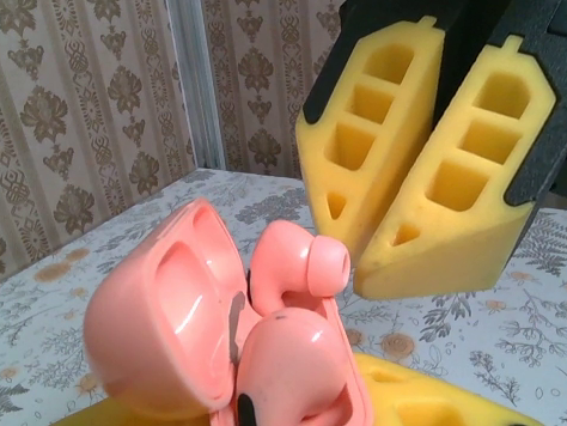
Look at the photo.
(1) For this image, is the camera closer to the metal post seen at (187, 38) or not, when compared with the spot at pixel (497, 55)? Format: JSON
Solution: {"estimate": false}
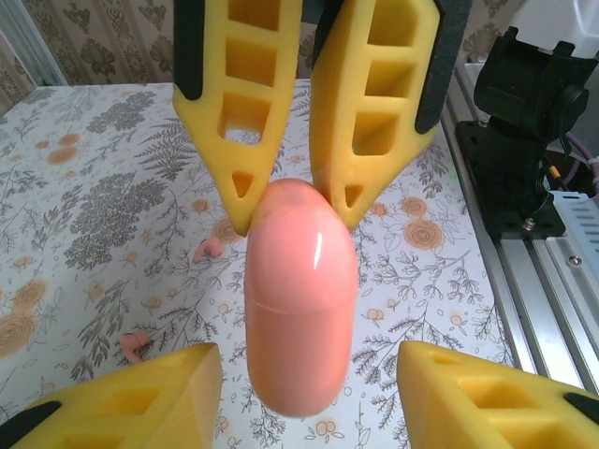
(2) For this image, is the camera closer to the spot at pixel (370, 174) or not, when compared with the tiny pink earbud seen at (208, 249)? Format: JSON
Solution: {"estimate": true}
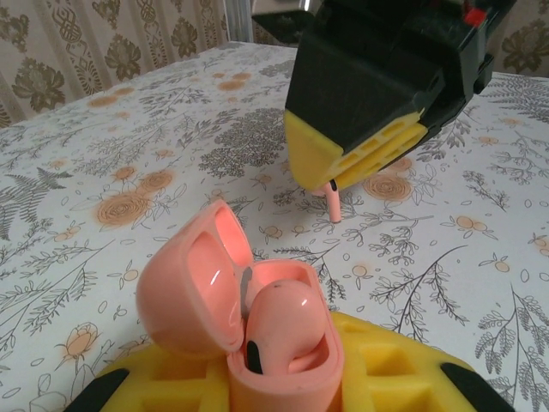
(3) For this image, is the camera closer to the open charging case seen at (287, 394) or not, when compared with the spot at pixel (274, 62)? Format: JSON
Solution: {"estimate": true}
